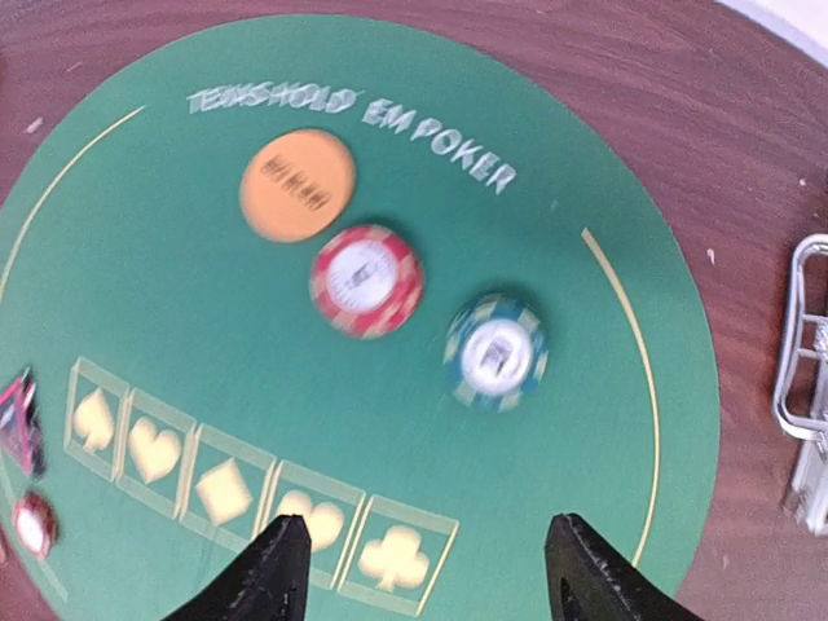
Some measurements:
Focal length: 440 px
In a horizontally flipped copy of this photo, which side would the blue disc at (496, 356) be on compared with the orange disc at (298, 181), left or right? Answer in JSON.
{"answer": "left"}

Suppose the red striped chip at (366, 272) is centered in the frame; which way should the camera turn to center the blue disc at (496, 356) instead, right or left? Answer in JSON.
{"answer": "right"}

